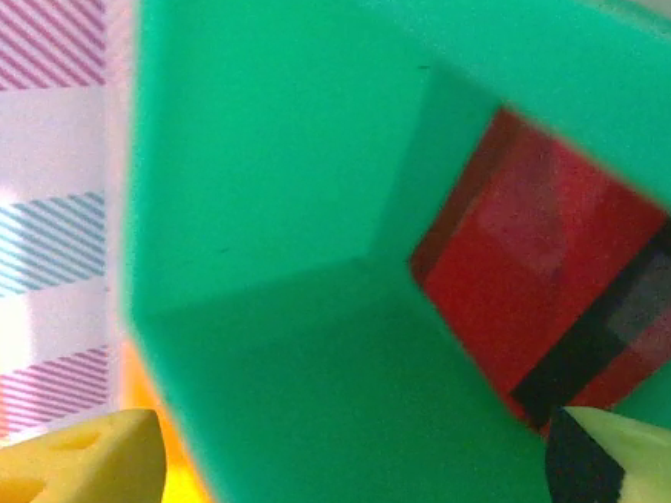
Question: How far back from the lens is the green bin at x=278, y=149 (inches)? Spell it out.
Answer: five inches

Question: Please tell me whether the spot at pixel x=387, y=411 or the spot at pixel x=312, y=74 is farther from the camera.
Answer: the spot at pixel x=387, y=411

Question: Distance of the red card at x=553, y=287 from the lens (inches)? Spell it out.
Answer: five inches

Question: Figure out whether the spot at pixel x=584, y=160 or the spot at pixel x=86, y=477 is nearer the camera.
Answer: the spot at pixel x=86, y=477

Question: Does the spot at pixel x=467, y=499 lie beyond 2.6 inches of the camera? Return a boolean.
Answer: true

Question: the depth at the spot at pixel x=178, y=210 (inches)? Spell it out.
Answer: five inches

